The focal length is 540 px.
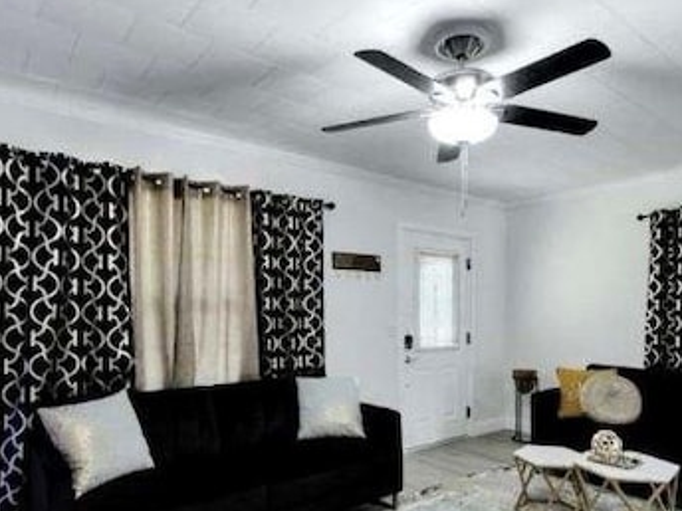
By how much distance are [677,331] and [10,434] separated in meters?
4.57

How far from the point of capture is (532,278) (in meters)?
5.42

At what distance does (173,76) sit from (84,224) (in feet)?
3.21

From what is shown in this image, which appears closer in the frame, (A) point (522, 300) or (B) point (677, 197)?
(B) point (677, 197)

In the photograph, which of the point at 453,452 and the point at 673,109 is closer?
the point at 673,109

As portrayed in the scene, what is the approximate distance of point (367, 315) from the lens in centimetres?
453

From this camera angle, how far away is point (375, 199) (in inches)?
185

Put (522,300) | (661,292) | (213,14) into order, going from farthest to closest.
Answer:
(522,300)
(661,292)
(213,14)

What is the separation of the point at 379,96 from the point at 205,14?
104 cm

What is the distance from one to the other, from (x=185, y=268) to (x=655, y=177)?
12.7 feet

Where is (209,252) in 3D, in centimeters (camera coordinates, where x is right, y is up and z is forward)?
(-85, 0, 364)

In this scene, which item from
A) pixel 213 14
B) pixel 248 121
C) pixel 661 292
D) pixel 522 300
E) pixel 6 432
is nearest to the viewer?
pixel 213 14

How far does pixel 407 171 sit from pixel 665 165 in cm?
204

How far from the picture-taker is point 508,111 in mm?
2399

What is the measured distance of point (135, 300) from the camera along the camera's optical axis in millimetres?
3311

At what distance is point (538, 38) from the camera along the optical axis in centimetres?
242

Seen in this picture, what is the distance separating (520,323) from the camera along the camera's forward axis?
5476 mm

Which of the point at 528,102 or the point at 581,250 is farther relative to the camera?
the point at 581,250

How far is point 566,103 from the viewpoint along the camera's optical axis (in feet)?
9.99

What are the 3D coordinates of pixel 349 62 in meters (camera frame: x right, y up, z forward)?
(0.05, 0.91, 2.71)

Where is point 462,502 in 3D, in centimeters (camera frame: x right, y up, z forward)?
(80, -162, 337)

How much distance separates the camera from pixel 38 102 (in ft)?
10.5

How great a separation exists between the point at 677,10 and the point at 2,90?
3252 mm
